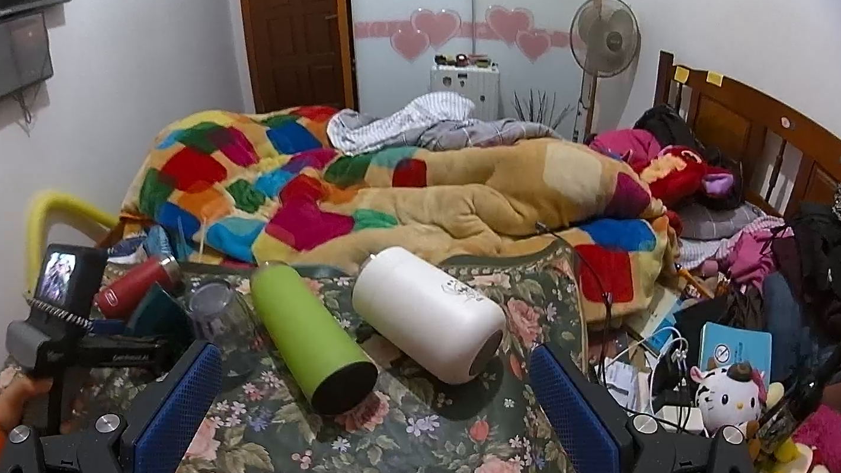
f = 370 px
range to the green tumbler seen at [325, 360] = 11 inches.
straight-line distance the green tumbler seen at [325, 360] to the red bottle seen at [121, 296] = 12 inches.
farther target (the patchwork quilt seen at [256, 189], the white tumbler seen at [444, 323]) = The patchwork quilt.
